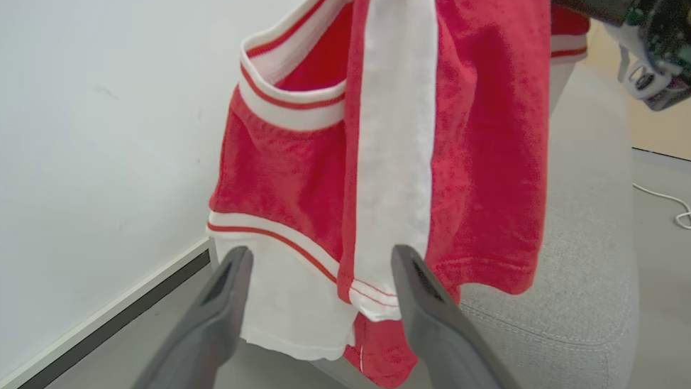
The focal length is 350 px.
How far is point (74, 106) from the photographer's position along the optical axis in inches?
19.39

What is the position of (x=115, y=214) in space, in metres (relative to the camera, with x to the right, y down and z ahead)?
(-0.416, 0.034, 0.590)

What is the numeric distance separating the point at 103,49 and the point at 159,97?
11.7 cm

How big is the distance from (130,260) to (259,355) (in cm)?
31.9

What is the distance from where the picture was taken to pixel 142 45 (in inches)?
22.05

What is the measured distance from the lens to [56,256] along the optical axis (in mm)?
516

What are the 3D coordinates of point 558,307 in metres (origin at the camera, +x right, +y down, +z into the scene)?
(0.208, 0.110, 0.343)

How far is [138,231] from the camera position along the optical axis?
0.641 m

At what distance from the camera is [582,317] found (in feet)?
1.108

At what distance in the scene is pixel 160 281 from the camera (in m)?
0.707

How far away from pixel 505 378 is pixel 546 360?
322mm

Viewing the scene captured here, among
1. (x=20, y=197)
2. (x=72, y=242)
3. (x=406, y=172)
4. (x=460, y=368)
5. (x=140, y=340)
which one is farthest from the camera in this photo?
(x=140, y=340)

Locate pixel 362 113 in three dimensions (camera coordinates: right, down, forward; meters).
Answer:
(0.006, -0.030, 0.134)

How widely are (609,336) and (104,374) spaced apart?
0.768 metres

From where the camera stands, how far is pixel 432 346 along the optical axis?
3.13 inches

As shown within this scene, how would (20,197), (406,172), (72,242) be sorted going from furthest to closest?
(72,242), (20,197), (406,172)

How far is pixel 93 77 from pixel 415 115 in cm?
57.7

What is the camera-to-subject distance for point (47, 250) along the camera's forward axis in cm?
50.1

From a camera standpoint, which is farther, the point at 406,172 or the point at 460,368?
the point at 406,172

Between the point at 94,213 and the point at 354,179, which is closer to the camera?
the point at 354,179

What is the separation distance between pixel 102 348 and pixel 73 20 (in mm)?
580

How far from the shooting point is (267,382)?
1.964ft

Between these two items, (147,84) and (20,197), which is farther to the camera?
(147,84)
